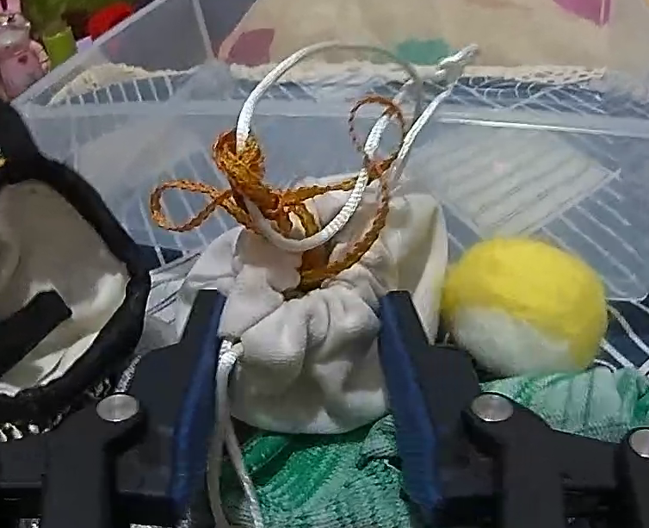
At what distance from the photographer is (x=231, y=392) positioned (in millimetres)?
101

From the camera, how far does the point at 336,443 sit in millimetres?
113

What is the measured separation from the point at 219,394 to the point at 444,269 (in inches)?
2.66

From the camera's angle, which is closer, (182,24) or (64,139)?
(64,139)

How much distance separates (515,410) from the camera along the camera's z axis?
80mm

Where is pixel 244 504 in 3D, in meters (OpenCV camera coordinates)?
(-0.016, 0.050, 0.102)

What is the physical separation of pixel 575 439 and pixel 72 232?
152 millimetres

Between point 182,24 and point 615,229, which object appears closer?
point 615,229

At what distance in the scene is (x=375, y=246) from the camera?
116 millimetres

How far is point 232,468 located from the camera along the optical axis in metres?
0.105

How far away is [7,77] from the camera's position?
901mm

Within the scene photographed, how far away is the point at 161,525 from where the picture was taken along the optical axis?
70 millimetres

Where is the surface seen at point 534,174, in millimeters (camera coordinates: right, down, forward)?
(58, -23, 138)

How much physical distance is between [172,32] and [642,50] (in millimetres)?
241

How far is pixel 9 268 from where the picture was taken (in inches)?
5.98

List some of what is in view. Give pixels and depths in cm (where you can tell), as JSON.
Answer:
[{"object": "clear plastic bin", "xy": [615, 160]}, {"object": "green cloth", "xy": [331, 479], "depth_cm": 10.5}, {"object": "white drawstring bag", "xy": [323, 324], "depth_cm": 10.2}, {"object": "yellow ball", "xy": [525, 307], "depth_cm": 12.3}]

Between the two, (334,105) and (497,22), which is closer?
(334,105)
